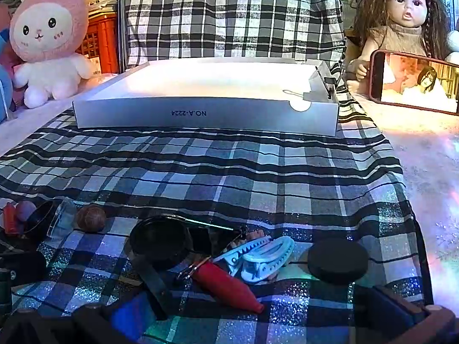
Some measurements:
Q: Which side edge, left or right, would the pink rabbit plush seen at x=47, y=28 leave the frame through if it took the shortest horizontal path out? Return JSON.
A: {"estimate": "left"}
Q: If a cord tied at the lens exactly reached the pink rabbit plush seen at x=47, y=28, would it be too short for the hair clip seen at x=263, y=261? Return JSON.
A: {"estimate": "no"}
Q: Would the pink rabbit plush seen at x=47, y=28 take up less of the picture if it were relocated to the hair clip seen at x=263, y=261's position? Return JSON.
A: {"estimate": "no"}
Q: Which side border of the image, left or right, has less space between it and the pink rabbit plush seen at x=47, y=28? Return JSON.
A: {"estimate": "left"}
